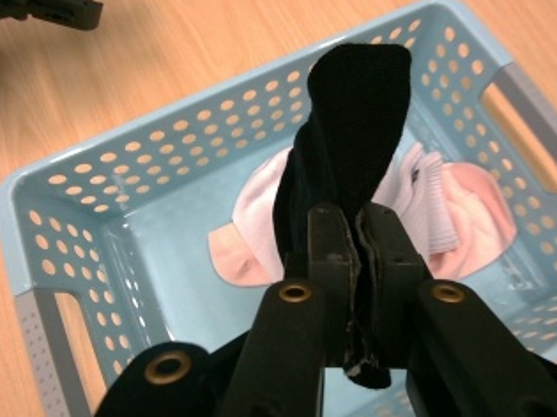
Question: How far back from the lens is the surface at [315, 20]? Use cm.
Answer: From the lens, the surface at [315, 20] is about 33.9cm away.

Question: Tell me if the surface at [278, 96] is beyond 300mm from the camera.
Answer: Nope

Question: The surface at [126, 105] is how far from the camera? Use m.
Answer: The z-distance from the camera to the surface at [126, 105] is 0.325m.

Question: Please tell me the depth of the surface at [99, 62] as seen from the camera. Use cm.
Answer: Seen from the camera, the surface at [99, 62] lies at a depth of 34.1cm.

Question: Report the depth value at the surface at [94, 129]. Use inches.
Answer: Seen from the camera, the surface at [94, 129] lies at a depth of 12.6in.

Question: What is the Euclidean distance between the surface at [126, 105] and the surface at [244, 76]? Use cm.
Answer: The surface at [126, 105] and the surface at [244, 76] are 14.5cm apart.

